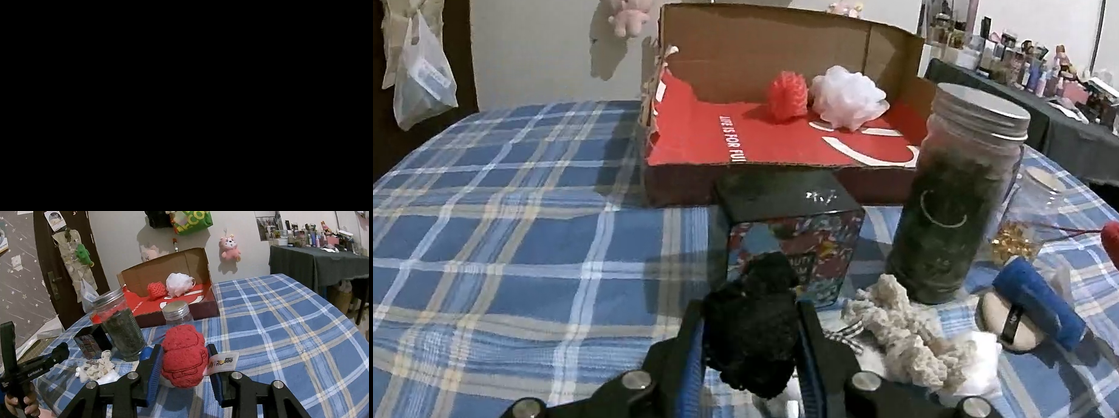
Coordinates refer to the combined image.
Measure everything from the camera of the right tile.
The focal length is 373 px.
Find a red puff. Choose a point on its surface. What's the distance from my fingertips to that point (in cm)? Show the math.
Where the fingertips would meet: at (748, 313), depth ≈ 13.1 cm
Red puff: at (787, 94), depth ≈ 41.2 cm
Forward = object depth - fingertip depth = 41.2 - 13.1 = 28.1 cm
Right of the fingertips ≈ 4.4 cm
Down from the fingertips ≈ -17.8 cm
Straight-line distance = sqrt(forward^2 + right^2 + down^2) = sqrt(28.1^2 + 4.4^2 + (-17.8)^2) = 33.6 cm
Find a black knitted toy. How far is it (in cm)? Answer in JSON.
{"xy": [754, 336], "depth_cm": 10.2}
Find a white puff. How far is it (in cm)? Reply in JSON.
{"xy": [848, 97], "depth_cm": 42.6}
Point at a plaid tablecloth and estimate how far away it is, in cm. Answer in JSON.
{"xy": [475, 257], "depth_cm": 20.0}
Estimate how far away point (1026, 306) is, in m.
0.185
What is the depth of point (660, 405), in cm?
7.4
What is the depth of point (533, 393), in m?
0.134
